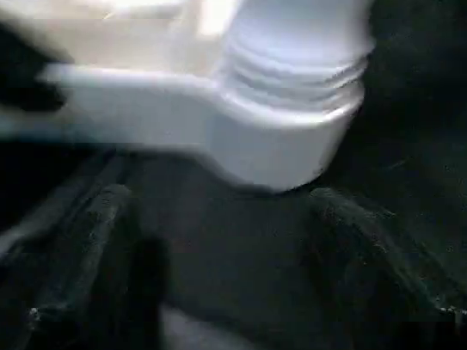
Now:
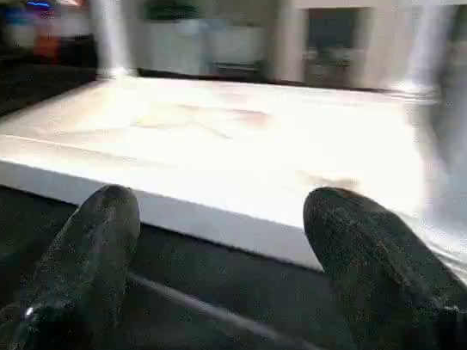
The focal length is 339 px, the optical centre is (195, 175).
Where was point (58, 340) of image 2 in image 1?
on the gripper
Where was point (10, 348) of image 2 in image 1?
on the gripper
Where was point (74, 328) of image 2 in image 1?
on the gripper
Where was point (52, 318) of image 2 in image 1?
on the gripper
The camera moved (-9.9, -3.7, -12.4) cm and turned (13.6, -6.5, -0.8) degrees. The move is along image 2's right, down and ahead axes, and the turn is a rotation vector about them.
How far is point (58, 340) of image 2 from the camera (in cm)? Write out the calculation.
In image 1: it moves with the camera, so can't triangulate
Depth by eye ≈ 6.0 cm
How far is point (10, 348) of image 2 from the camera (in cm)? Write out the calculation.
In image 1: it moves with the camera, so can't triangulate
Depth by eye ≈ 5.5 cm
